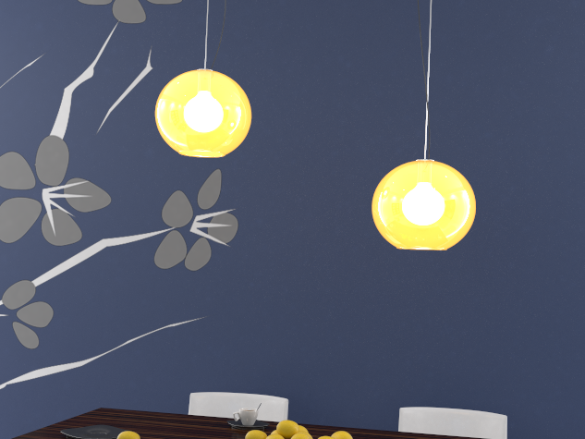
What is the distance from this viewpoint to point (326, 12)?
459 cm

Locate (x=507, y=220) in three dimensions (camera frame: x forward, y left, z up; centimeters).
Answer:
(431, -112, -1)

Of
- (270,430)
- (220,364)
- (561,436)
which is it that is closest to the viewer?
(270,430)

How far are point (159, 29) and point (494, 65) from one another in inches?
74.4

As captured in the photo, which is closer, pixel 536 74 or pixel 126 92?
pixel 536 74

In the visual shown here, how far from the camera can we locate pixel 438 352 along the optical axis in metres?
4.33

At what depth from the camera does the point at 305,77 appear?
15.1 ft

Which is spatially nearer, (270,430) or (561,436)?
(270,430)

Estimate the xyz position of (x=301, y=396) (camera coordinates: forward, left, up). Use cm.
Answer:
(445, -5, -97)

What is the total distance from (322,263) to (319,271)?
45 millimetres

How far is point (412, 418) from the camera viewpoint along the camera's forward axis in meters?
3.92

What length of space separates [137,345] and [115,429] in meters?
1.58

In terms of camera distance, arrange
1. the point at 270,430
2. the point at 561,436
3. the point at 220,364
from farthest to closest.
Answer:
the point at 220,364 > the point at 561,436 > the point at 270,430

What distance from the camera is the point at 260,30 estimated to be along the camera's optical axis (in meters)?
4.66

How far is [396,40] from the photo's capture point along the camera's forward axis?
4506mm

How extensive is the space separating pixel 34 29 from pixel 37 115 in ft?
1.69

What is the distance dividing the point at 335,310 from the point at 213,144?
1.75 metres

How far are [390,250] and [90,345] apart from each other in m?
1.82

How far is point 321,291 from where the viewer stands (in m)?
4.48

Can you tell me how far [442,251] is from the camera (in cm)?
437

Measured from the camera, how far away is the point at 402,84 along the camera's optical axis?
448cm

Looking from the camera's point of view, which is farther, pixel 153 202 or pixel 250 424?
pixel 153 202

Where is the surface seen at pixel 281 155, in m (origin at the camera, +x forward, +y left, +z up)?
(4.58, 0.06, 0.35)
